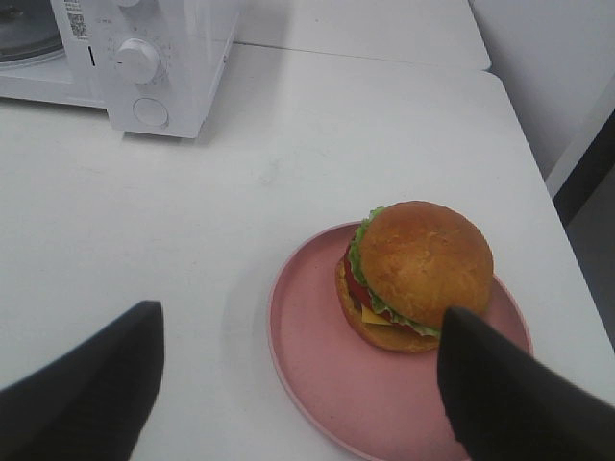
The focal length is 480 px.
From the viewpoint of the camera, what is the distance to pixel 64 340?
0.372m

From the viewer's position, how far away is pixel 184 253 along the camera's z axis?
1.416 ft

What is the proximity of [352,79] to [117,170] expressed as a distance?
322mm

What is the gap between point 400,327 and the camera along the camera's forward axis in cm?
34.9

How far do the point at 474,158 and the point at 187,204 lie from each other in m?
0.321

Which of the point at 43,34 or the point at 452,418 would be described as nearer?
the point at 452,418

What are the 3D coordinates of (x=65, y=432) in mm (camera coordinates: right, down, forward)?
(-32, 29, 63)

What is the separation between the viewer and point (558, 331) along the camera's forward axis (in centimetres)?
40.6

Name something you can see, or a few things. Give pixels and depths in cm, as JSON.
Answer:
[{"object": "burger", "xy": [415, 274], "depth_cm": 32.6}, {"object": "round pink plate", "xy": [317, 376], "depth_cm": 35.5}]

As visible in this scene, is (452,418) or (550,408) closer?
(550,408)

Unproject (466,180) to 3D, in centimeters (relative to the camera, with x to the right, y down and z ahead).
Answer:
(17.3, -3.6, 52.5)

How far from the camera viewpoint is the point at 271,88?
61.5 cm

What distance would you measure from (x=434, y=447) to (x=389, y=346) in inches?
2.82

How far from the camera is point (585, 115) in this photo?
0.567 meters

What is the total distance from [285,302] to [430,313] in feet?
0.391

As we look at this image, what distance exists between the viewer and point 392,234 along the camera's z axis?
1.127ft

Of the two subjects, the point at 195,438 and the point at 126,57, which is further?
the point at 126,57

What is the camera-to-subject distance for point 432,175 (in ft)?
1.726
